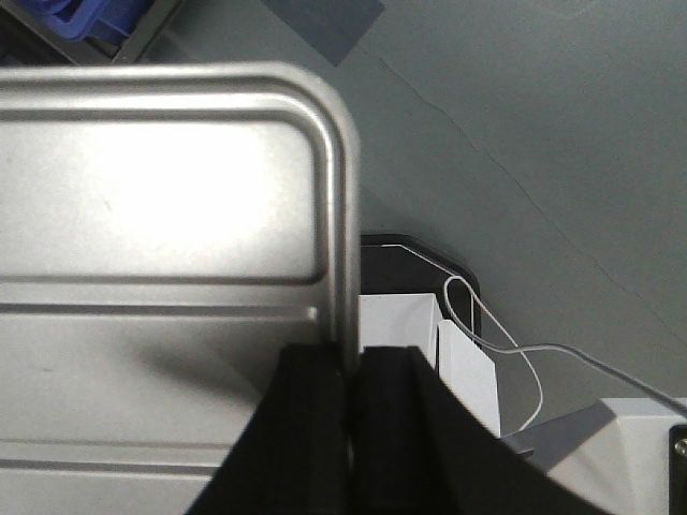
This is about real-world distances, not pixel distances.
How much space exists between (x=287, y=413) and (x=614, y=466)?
13.34 inches

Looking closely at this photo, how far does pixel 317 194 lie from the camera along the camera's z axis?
116 mm

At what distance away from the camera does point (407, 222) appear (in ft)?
3.963

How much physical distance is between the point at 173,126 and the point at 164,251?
0.028m

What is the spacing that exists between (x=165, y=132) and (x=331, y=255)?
0.045 m

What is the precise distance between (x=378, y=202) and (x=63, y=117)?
1118 millimetres

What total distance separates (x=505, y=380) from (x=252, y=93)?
4.661ft

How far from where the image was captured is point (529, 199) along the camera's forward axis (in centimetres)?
95.1

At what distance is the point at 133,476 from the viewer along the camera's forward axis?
0.147m

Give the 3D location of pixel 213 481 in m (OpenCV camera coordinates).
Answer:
(-0.018, 0.033, 0.072)

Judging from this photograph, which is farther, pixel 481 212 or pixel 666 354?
pixel 666 354

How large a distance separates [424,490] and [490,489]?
1.4 centimetres

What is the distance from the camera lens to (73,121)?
11.6 centimetres

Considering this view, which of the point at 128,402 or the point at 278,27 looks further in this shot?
the point at 278,27

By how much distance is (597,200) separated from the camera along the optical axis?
3.102 ft

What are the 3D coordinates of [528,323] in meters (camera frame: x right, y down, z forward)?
(0.444, 0.201, 1.281)

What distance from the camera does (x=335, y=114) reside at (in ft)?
0.353

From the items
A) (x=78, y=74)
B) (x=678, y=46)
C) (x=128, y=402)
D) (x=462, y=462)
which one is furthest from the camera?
(x=678, y=46)

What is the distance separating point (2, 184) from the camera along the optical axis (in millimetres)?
119

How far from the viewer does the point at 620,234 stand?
0.974 metres

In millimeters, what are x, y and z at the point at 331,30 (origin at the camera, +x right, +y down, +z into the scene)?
(-26, -436, 1107)

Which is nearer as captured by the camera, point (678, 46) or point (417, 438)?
point (417, 438)

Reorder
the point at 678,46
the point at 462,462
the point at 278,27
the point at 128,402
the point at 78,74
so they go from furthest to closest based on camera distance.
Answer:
the point at 278,27 > the point at 678,46 > the point at 128,402 > the point at 78,74 > the point at 462,462
